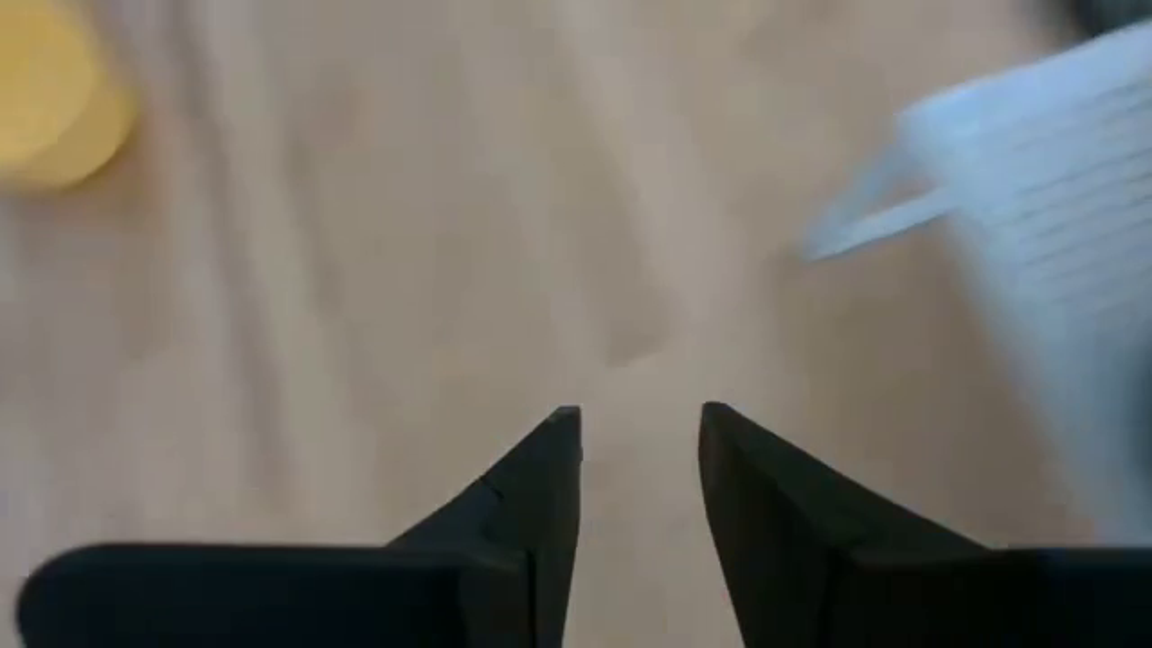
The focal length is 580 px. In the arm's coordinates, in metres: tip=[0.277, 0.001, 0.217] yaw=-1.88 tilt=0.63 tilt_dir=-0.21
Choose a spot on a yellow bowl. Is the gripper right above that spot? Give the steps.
Yellow bowl: pixel (54, 108)
Going straight down, the gripper lands at: (628, 468)
Gap right in the picture ≈ -0.344 m
Gap up in the picture ≈ 0.208 m
Picture right, in the arm's axes = (cos(yaw), sin(yaw)) = (cos(-1.88), sin(-1.88)) = (-0.304, -0.953)
Picture up, in the arm's axes = (-sin(yaw), cos(yaw)) = (0.953, -0.304)
Move = gap right × picture right + gap up × picture up = -0.344 × (-0.304, -0.953) + 0.208 × (0.953, -0.304) = (0.303, 0.265) m
New position = tip + move = (0.277, 0.001) + (0.303, 0.265) = (0.580, 0.266) m
Distance to move = √(0.303² + 0.265²) = 0.403 m
Lined up (within 0.02 m)? 0.403 ≥ 0.02, so no
